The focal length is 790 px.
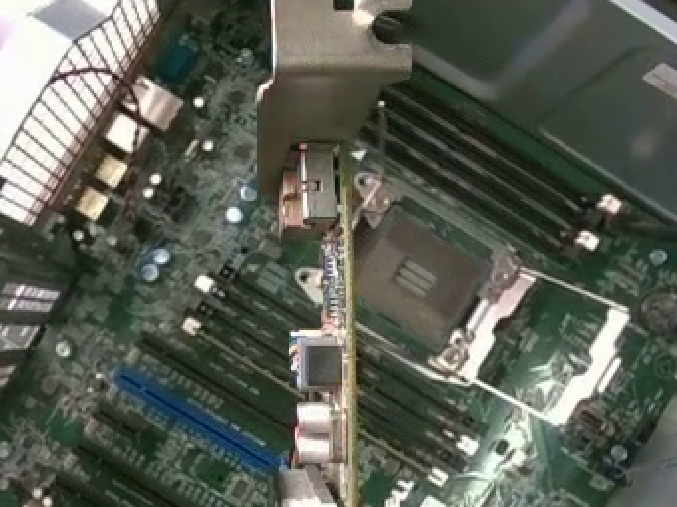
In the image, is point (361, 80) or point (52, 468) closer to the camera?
point (361, 80)

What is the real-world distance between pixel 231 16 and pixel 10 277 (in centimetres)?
18.1

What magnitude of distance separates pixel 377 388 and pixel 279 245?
3.36 inches

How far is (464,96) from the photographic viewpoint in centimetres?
40.6

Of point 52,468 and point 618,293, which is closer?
point 52,468

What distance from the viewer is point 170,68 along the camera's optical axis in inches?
15.05

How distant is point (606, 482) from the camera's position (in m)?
0.40

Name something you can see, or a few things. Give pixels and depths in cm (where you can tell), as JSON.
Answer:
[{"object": "bracket", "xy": [323, 68]}, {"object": "gpu", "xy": [323, 364]}, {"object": "motherboard", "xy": [136, 446], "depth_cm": 37.2}]

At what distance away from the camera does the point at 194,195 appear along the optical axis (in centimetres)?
38.6

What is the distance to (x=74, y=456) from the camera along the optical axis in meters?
0.37

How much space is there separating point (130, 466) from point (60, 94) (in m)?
0.18

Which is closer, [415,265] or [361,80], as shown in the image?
[361,80]

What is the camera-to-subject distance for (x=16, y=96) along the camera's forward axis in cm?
23.6

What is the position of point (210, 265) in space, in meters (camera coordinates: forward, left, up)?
(0.383, 0.063, -0.006)

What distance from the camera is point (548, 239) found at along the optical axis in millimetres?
400

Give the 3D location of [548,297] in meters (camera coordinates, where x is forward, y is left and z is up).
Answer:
(0.400, -0.104, -0.023)

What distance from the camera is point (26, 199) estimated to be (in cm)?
31.8

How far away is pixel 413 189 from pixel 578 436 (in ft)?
0.48
